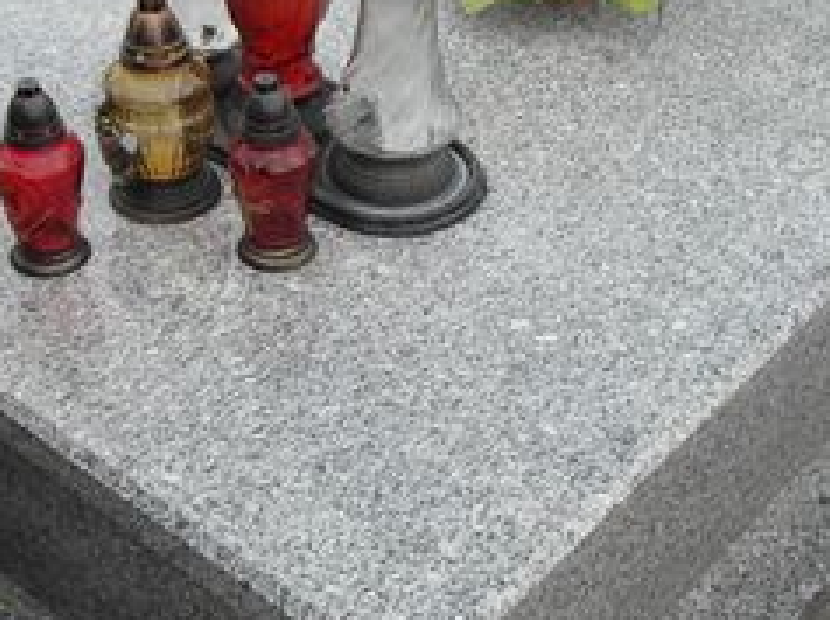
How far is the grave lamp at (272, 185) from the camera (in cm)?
172.0
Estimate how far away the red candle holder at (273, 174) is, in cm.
172.0
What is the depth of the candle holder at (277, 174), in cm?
172.0
